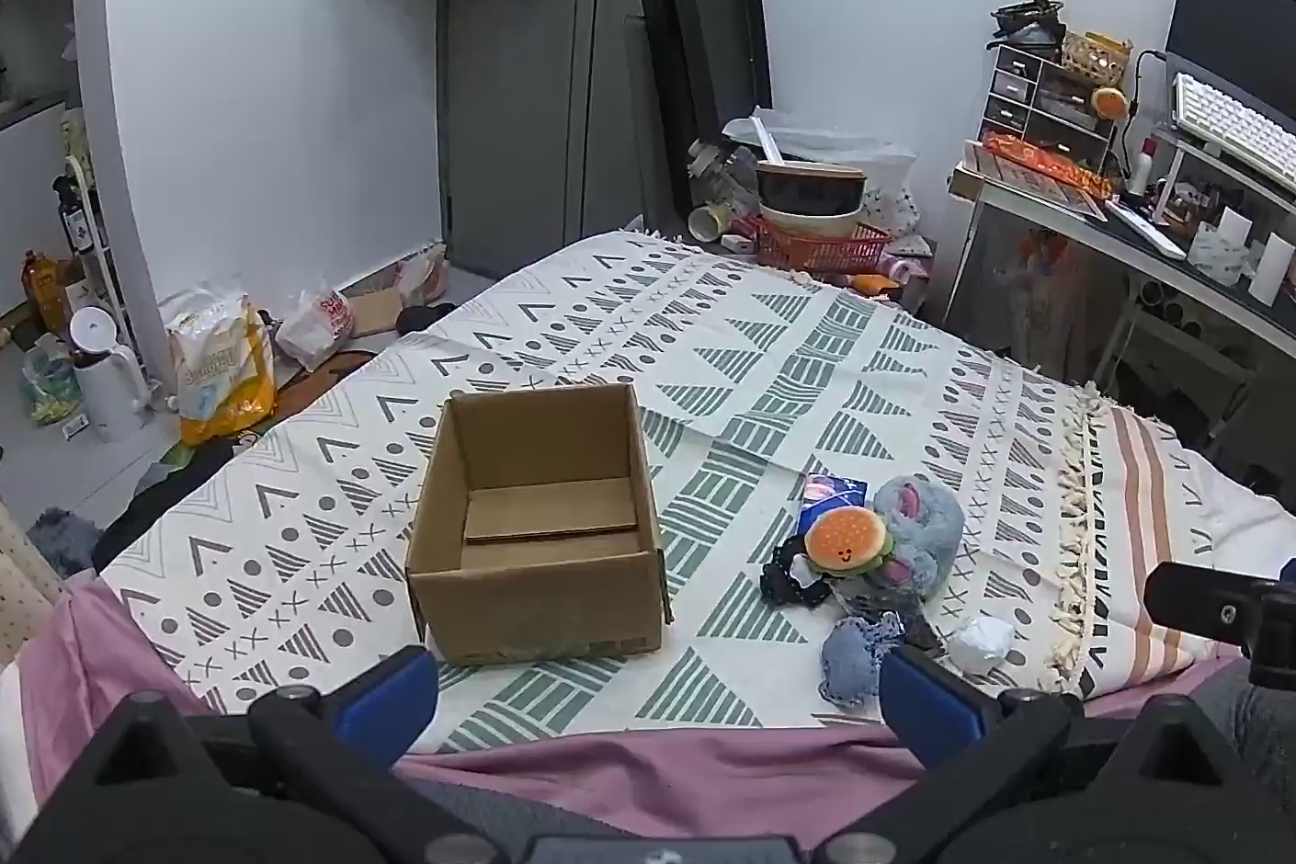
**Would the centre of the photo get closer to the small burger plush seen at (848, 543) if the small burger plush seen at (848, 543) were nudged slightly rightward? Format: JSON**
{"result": "no"}

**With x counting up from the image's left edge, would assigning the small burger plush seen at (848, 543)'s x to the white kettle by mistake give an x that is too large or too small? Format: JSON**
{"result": "too large"}

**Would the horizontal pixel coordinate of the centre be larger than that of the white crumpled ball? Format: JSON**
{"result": "no"}

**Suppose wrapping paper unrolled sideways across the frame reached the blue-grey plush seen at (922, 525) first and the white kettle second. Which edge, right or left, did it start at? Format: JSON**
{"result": "right"}

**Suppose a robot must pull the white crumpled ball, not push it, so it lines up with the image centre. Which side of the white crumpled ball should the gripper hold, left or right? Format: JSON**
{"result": "left"}

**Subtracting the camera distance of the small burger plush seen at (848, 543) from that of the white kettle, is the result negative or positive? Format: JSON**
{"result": "positive"}

